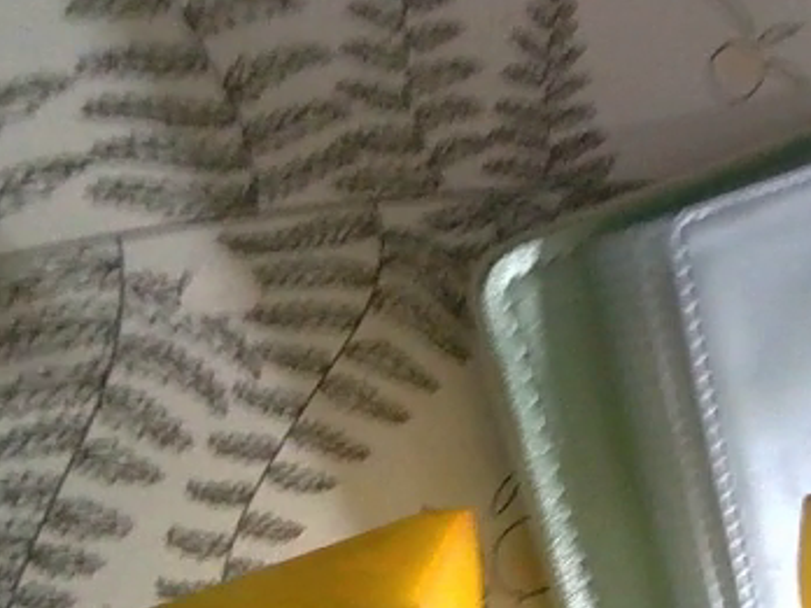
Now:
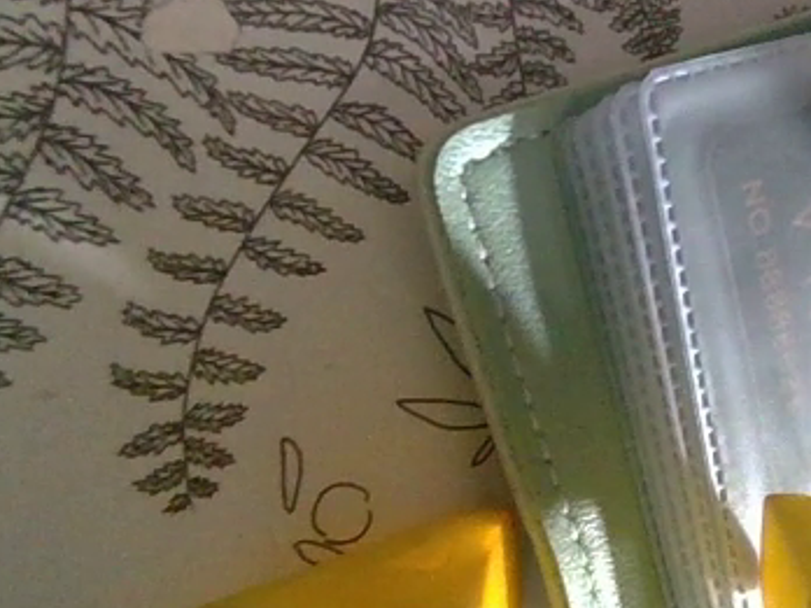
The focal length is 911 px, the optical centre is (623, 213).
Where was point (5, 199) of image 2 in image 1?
[72, 451]
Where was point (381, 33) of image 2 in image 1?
[385, 279]
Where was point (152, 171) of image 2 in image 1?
[192, 415]
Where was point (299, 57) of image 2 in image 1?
[315, 307]
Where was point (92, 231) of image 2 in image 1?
[143, 470]
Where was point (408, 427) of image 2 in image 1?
out of view
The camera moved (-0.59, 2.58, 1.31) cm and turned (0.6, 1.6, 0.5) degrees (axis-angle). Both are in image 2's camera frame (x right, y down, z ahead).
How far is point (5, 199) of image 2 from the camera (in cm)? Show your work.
In image 1: (72, 451)
Lens distortion: small
With the camera's turn undone = (72, 451) rotated by (-0.6, -1.6, -0.5) degrees = (37, 471)
Disparity in y = 471 - 199 = 272 px
Pixels from centre = 471 - 213 = 258 px
Depth = (focal length * move down - pixels from centre * move ahead) / disparity = (911 * 2.58 - 258 * 1.31) / 272 = (2350.38 - 337.98) / 272 = 2012.4 / 272 = 7.4 cm
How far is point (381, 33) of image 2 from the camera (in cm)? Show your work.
In image 1: (385, 279)
Lens distortion: small
With the camera's turn undone = (385, 279) rotated by (-0.6, -1.6, -0.5) degrees = (358, 291)
Disparity in y = 291 - 33 = 258 px
Pixels from centre = 291 - 213 = 78 px
Depth = (focal length * move down - pixels from centre * move ahead) / disparity = (911 * 2.58 - 78 * 1.31) / 258 = (2350.38 - 102.18) / 258 = 2248.2 / 258 = 8.7 cm
